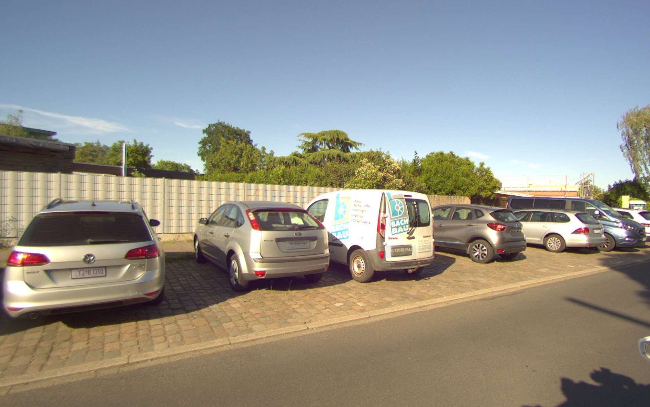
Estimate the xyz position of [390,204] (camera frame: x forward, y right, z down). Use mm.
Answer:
(6488, 1254, 20)

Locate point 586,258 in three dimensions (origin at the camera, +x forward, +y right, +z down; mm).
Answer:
(10308, 7967, 1612)

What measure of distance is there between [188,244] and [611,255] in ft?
43.5

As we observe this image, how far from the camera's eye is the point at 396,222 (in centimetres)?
652

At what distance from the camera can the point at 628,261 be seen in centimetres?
1008

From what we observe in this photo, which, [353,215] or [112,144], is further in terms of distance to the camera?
[112,144]

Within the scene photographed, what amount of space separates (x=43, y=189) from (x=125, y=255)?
706cm

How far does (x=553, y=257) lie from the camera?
10194 mm

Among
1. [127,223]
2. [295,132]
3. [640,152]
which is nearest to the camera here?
[127,223]

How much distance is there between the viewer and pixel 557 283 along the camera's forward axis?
6.78 meters

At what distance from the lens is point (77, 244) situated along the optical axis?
3.83 metres

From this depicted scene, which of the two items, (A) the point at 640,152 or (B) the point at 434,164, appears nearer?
(B) the point at 434,164

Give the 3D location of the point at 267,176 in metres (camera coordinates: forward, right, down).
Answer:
(18.12, -3.07, -1.38)

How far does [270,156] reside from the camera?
20360mm

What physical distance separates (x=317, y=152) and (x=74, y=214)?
15701 mm

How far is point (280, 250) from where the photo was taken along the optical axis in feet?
18.2

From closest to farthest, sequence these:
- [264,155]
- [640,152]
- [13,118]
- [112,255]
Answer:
[112,255] < [264,155] < [640,152] < [13,118]

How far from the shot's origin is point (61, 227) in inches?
162

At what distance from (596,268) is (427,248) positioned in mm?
5263

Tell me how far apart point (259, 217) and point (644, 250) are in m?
14.9

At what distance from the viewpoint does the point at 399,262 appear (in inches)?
255

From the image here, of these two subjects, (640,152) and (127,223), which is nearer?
(127,223)

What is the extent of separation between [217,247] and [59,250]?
9.11ft
